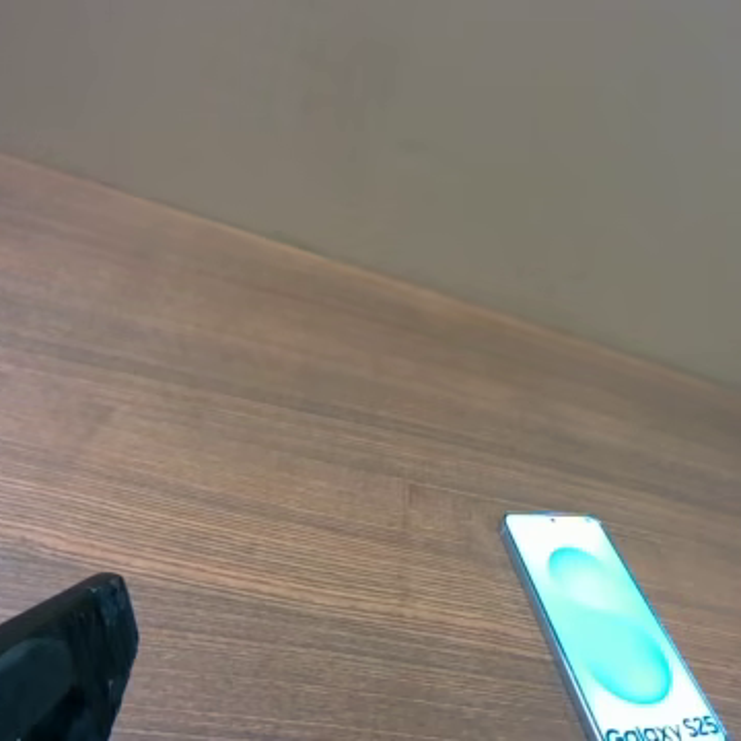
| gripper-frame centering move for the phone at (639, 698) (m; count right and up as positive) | 0.083, -0.204 |
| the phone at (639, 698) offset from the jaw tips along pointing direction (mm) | 143 |
